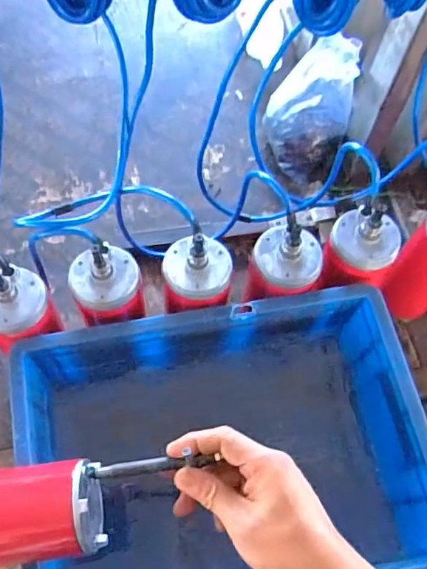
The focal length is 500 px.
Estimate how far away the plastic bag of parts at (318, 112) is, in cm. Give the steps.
Edges: (341, 34), (289, 183)
True span ≈ 23.4 cm
Apparent span = √((341 − 289)² + (183 − 34)²) = 158 px
Depth = focal length × true span ÷ apparent span = 500 × 23.4 ÷ 158 = 74.1 cm
